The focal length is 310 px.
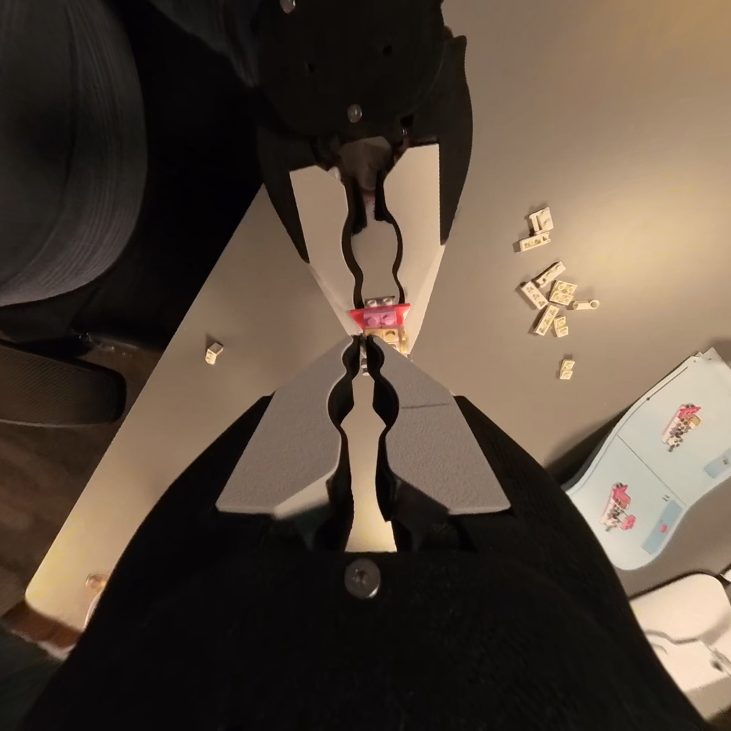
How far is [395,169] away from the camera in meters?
0.134

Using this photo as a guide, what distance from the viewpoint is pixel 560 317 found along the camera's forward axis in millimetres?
252

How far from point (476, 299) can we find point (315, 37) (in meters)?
0.188

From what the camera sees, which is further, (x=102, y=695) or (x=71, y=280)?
(x=71, y=280)

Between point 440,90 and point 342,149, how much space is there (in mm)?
50

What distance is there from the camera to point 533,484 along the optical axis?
0.069m

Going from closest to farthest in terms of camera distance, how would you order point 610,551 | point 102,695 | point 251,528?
point 102,695
point 251,528
point 610,551

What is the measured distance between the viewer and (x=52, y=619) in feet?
1.106

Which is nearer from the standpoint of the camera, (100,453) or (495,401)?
(495,401)

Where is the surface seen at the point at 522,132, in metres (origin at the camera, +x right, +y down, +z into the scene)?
(0.113, -0.168, 0.222)

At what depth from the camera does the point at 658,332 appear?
10.16 inches

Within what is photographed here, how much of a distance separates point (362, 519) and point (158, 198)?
36.6 cm

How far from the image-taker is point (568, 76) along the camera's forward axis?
0.699 ft

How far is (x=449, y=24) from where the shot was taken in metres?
0.206

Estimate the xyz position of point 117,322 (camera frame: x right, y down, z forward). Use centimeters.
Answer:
(-29.6, -5.1, 36.6)

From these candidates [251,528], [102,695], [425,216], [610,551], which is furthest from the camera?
[610,551]

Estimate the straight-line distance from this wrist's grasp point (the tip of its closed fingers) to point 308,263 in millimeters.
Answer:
48

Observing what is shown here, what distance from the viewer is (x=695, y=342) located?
26.0 cm

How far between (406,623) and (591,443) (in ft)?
1.038

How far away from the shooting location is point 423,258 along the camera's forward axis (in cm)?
14.7

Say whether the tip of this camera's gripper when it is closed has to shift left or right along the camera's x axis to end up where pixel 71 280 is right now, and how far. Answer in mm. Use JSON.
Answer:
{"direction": "left", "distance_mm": 271}

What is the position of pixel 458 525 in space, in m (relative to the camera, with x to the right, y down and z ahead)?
(0.019, 0.032, 0.062)

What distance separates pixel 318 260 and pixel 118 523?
1.111 ft

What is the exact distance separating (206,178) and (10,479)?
141.3 centimetres

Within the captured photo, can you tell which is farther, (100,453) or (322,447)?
(100,453)

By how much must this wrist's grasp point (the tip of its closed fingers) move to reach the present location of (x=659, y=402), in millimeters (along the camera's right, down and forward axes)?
(263, 47, 120)

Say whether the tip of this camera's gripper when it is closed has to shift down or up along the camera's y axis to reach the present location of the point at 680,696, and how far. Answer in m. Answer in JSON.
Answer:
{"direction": "down", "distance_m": 0.059}
